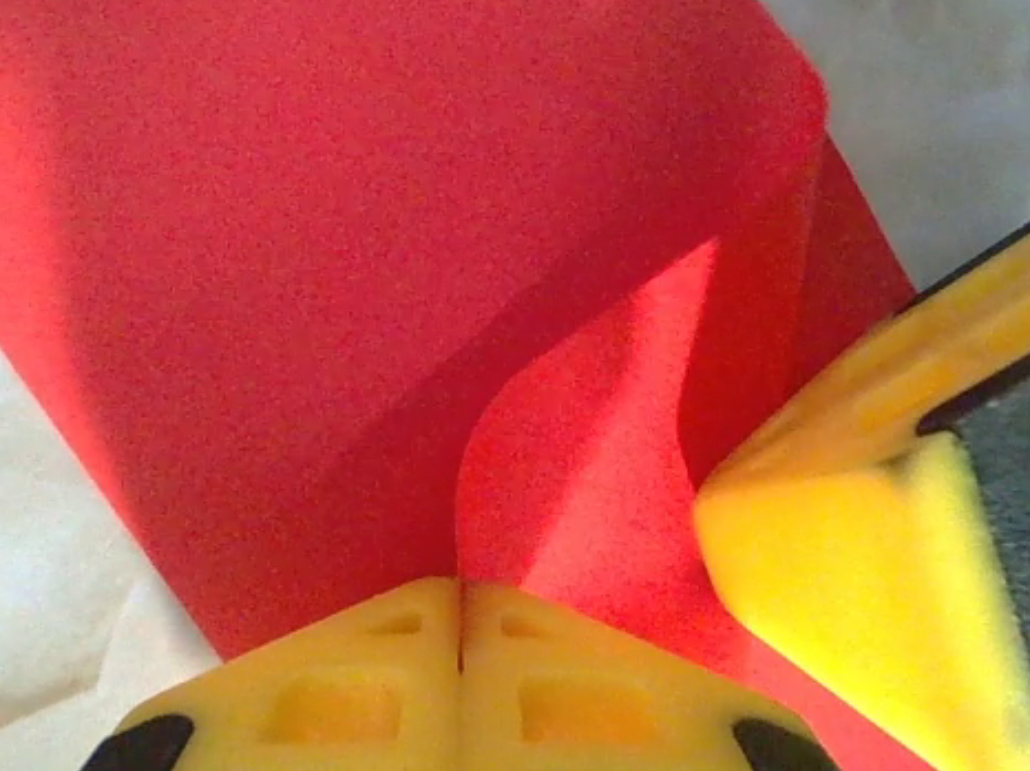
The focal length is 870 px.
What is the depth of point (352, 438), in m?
0.094
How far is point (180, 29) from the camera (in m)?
0.092
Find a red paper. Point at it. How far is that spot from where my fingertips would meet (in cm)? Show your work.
Where the fingertips would meet: at (461, 627), depth ≈ 9.4 cm
Red paper: at (288, 93), depth ≈ 9.5 cm
Ahead = object depth − fingertip depth = 9.5 − 9.4 = 0.1 cm
Right of the fingertips ≈ -1.9 cm
Down from the fingertips ≈ -5.8 cm
Total distance = √(ahead² + right² + down²) = √(0.1² + (-1.9)² + (-5.8)²) = 6.1 cm
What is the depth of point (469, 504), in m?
0.097
